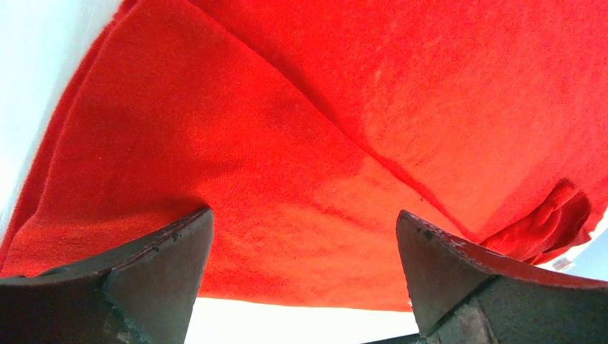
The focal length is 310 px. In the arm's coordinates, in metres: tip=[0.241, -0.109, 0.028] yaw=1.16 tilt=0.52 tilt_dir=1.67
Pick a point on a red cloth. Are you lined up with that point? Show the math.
Red cloth: at (315, 116)
Spot straight below the gripper: (287, 195)
Offset right in the image ≈ 0.015 m
Offset up in the image ≈ 0.041 m
Image right, in the arm's axes = (cos(yaw), sin(yaw)) = (cos(1.16), sin(1.16)) = (0.399, 0.917)
Image up, in the arm's axes = (-sin(yaw), cos(yaw)) = (-0.917, 0.399)
Move = offset right * image right + offset up * image up = 0.015 * (0.399, 0.917) + 0.041 * (-0.917, 0.399) = (-0.032, 0.030) m
Goal = tip + move = (0.241, -0.109) + (-0.032, 0.030) = (0.209, -0.079) m
Distance to move = sqrt((-0.032)^2 + 0.030^2) = 0.044 m
Lined up (within 0.02 m)? 0.044 >= 0.02, so no
